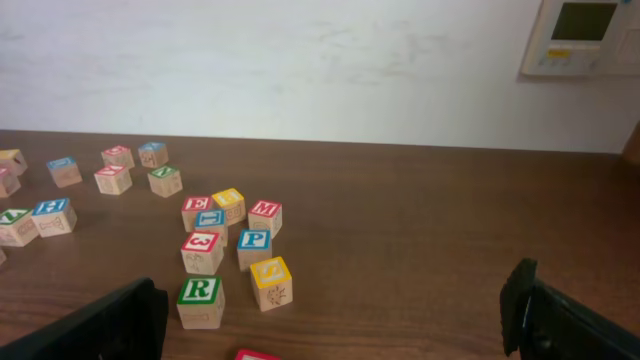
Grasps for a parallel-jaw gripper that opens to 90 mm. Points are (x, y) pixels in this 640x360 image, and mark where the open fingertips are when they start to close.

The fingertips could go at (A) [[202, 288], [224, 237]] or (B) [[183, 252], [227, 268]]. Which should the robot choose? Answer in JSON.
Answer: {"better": "B", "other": "blocked"}

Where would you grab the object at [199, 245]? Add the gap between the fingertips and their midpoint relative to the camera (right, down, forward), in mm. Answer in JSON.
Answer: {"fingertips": [[180, 256], [229, 262]], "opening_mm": 53, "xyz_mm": [-116, 83, 333]}

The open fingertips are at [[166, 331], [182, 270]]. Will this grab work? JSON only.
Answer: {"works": false, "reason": "slips"}

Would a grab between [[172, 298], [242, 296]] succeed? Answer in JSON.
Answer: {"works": true}

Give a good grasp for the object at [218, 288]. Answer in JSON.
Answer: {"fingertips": [[172, 310], [235, 309]]}

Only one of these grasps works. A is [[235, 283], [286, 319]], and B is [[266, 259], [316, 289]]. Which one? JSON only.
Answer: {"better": "A", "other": "slips"}

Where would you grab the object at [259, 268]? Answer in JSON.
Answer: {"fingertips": [[243, 301], [297, 282]]}

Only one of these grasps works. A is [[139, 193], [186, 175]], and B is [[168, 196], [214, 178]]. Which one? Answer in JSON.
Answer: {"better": "A", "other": "misses"}

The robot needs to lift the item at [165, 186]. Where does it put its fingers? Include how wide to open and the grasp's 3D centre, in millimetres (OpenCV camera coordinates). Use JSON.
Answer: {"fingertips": [[137, 193], [190, 176]], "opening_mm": 75, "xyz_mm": [-216, 8, 460]}

